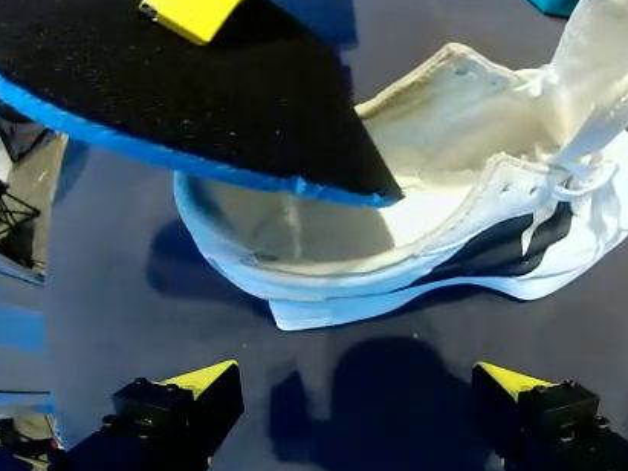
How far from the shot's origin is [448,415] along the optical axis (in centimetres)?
15.8

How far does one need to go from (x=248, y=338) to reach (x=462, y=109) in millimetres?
181

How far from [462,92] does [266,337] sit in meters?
0.175

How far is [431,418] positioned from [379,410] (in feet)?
0.105

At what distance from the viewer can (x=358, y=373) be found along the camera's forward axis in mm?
178

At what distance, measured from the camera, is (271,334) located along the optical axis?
19.7cm

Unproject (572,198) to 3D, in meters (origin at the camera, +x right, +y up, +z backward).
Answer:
(0.104, 0.017, -0.100)

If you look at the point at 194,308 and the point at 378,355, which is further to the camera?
the point at 194,308

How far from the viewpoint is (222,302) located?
0.211 m

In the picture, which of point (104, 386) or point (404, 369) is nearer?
point (404, 369)

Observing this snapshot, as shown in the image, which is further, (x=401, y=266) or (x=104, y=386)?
(x=104, y=386)

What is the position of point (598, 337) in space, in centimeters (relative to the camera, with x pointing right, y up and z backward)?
(19.0, -6.8, -14.6)

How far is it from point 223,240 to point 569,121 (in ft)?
0.505

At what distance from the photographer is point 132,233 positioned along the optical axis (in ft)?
0.820

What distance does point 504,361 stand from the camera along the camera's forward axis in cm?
16.0

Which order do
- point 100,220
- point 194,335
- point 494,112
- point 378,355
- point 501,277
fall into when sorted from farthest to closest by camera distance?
point 100,220 > point 194,335 > point 378,355 > point 501,277 > point 494,112

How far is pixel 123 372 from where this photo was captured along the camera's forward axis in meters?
0.211

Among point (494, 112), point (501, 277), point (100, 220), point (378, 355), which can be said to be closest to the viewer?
point (494, 112)

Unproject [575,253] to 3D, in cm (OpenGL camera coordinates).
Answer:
(13.9, -0.8, -13.1)

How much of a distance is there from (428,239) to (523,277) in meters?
0.087

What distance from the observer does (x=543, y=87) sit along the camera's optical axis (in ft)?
0.343

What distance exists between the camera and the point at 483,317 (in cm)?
17.2

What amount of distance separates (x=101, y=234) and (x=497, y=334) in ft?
1.101
